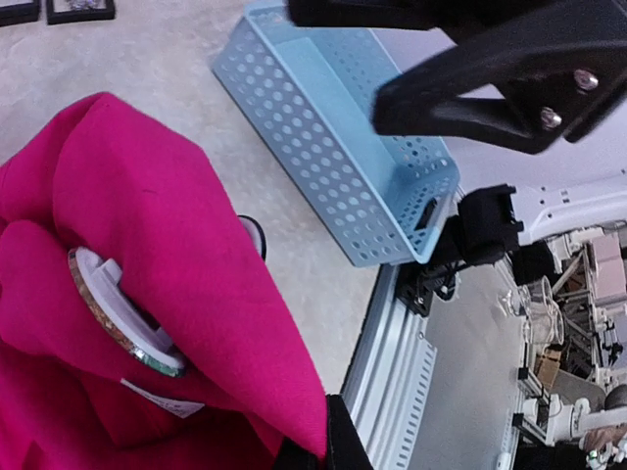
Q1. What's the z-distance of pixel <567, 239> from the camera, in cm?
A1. 103.4 cm

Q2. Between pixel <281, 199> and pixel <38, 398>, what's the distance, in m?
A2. 0.266 m

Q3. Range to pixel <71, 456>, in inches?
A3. 4.3 in

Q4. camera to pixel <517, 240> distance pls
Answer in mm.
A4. 351 mm

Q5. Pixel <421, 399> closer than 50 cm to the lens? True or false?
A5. true

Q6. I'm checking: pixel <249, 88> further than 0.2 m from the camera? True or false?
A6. true

